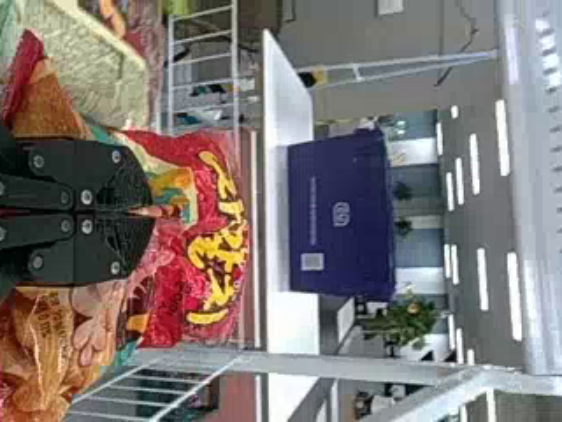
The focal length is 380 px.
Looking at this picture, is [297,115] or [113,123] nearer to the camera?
[113,123]

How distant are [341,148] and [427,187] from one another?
28.861 feet

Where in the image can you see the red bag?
(167, 312)

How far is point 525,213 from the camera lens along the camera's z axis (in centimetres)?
30.3

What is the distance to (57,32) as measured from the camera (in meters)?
0.25

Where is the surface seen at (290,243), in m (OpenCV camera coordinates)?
(0.032, 0.108, 1.270)

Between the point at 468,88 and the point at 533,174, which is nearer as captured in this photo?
the point at 533,174

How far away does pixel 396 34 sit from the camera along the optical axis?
2.02m

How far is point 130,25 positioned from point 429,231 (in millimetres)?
9842

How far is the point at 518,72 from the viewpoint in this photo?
31.1 cm

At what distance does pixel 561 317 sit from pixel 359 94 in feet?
7.08

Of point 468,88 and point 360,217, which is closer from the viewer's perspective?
point 360,217

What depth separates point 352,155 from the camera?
47.76 inches

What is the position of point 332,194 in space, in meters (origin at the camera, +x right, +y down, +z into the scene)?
(0.166, -0.054, 1.228)

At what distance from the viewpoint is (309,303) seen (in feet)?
4.78

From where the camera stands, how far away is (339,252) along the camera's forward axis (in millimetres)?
1198

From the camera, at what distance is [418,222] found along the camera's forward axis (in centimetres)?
942.5

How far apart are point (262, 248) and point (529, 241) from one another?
2.921 feet
